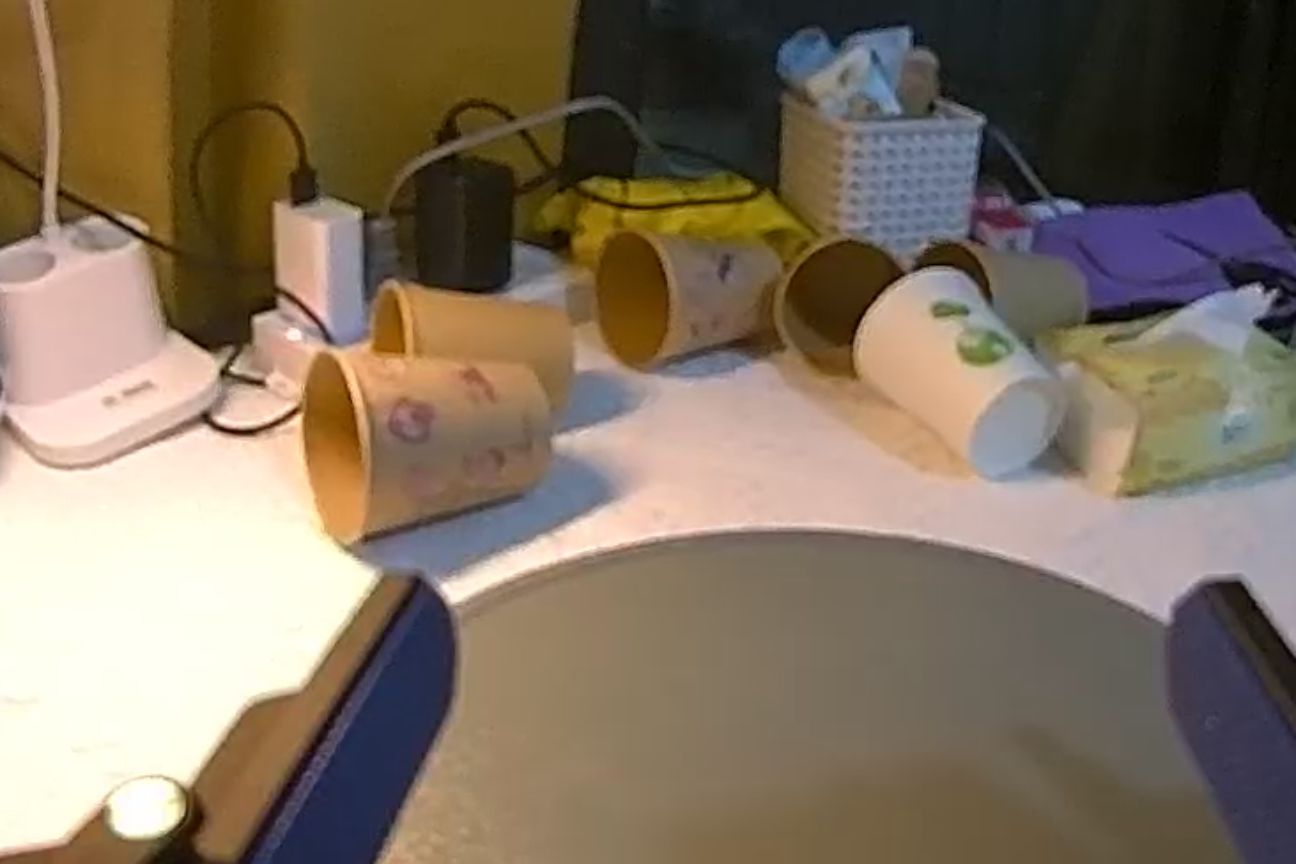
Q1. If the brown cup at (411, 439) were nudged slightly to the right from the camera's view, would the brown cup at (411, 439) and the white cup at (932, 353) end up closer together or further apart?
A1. Closer together

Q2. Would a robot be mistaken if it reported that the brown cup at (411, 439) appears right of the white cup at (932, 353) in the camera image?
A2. Yes

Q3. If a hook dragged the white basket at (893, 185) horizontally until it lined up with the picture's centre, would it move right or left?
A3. Left

